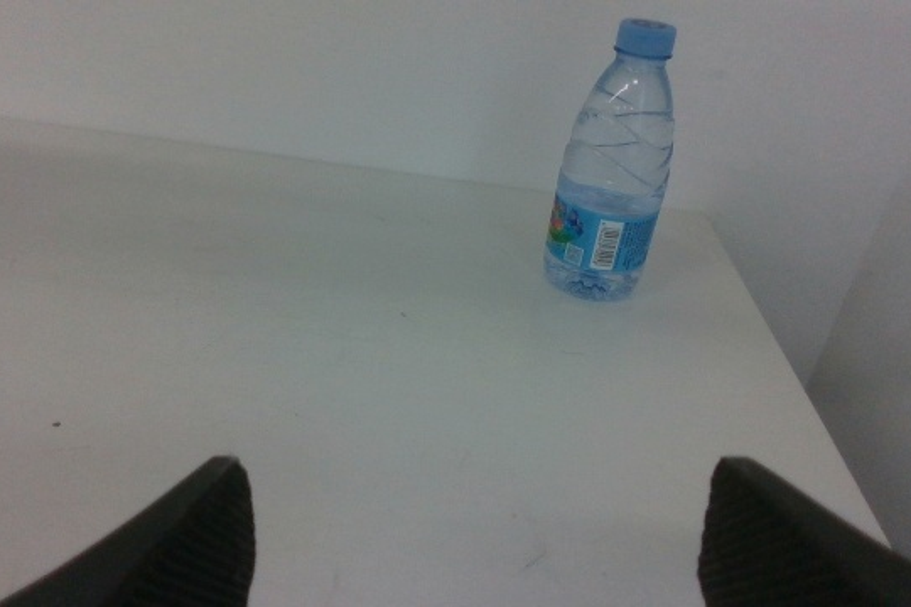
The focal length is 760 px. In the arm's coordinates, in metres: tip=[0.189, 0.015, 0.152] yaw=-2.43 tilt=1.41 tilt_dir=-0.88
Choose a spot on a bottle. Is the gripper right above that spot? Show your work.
Bottle: at (618, 154)
Spot straight below the gripper: below the image
Error right in the image: about 0.100 m
Error up in the image: about 0.341 m
Image right, in the arm's axes = (cos(yaw), sin(yaw)) = (cos(-2.43), sin(-2.43)) = (-0.757, -0.653)
Image up, in the arm's axes = (-sin(yaw), cos(yaw)) = (0.653, -0.757)
Move = error right * image right + error up * image up = 0.100 * (-0.757, -0.653) + 0.341 * (0.653, -0.757) = (0.147, -0.323) m
New position = tip + move = (0.189, 0.015) + (0.147, -0.323) = (0.336, -0.308) m
Length of the move = sqrt(0.147^2 + (-0.323)^2) = 0.355 m
Lined up (within 0.02 m)? 0.355 >= 0.02, so no
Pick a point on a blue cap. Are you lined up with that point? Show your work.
Blue cap: at (643, 36)
Spot straight below the gripper: below the image
Error right in the image: about 0.101 m
Error up in the image: about 0.351 m
Image right, in the arm's axes = (cos(yaw), sin(yaw)) = (cos(-2.43), sin(-2.43)) = (-0.757, -0.653)
Image up, in the arm's axes = (-sin(yaw), cos(yaw)) = (0.653, -0.757)
Move = error right * image right + error up * image up = 0.101 * (-0.757, -0.653) + 0.351 * (0.653, -0.757) = (0.153, -0.332) m
New position = tip + move = (0.189, 0.015) + (0.153, -0.332) = (0.342, -0.317) m
Length of the move = sqrt(0.153^2 + (-0.332)^2) = 0.366 m
Lined up (within 0.02 m)? 0.366 >= 0.02, so no
